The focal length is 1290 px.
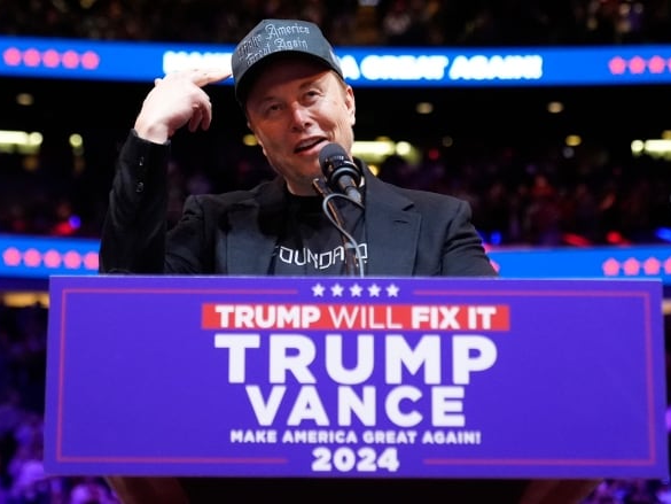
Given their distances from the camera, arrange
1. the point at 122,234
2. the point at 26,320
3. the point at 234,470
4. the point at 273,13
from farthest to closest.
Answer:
the point at 273,13 → the point at 26,320 → the point at 122,234 → the point at 234,470

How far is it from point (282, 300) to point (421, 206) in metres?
0.65

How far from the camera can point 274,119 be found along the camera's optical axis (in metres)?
2.28

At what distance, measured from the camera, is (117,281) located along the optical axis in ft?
5.58

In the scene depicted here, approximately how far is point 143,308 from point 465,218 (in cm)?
78

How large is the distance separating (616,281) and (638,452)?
0.22m

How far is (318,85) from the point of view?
2.28m

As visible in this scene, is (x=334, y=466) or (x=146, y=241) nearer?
(x=334, y=466)

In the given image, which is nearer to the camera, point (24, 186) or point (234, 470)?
point (234, 470)

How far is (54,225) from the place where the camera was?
14621 millimetres

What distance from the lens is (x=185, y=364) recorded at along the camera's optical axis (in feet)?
5.55

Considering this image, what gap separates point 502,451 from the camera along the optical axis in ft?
5.49

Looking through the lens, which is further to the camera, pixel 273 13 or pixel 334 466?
pixel 273 13

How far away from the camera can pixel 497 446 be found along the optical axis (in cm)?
167

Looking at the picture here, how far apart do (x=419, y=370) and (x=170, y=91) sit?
0.77 meters

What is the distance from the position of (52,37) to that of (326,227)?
44.9ft

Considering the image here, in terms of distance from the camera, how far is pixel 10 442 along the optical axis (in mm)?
9761

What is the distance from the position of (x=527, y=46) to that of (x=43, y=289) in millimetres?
6634

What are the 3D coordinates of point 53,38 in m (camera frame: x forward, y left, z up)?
(15.15, 3.33, 2.52)

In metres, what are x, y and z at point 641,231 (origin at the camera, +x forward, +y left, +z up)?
(13.91, -3.28, 0.22)

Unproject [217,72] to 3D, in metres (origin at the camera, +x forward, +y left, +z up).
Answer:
(2.35, 0.22, 0.33)

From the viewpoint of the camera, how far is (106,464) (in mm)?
1657

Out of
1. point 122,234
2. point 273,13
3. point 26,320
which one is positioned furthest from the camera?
point 273,13
